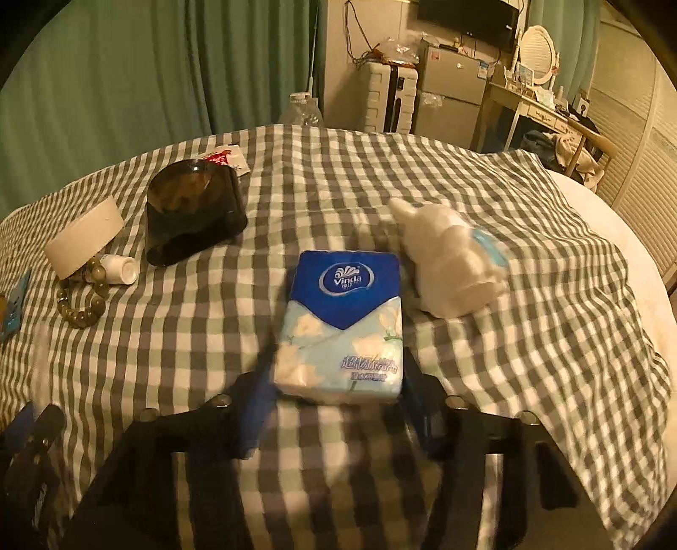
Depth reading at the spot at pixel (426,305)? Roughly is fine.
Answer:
The spot at pixel (426,305) is at a depth of 12 centimetres.
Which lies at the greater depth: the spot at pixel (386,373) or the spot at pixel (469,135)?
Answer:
Between the spot at pixel (386,373) and the spot at pixel (469,135), the one lying at greater depth is the spot at pixel (469,135).
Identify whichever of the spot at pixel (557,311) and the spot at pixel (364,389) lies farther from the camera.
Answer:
Seen from the camera, of the spot at pixel (557,311) and the spot at pixel (364,389) the further one is the spot at pixel (557,311).
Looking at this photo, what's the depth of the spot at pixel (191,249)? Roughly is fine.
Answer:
Measured from the camera, the spot at pixel (191,249) is 15 centimetres away.
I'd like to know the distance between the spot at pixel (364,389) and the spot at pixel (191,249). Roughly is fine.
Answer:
As the crow flies, the spot at pixel (364,389) to the spot at pixel (191,249) is 13 centimetres.
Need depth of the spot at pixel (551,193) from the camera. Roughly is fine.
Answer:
The scene depth at the spot at pixel (551,193) is 23 centimetres.
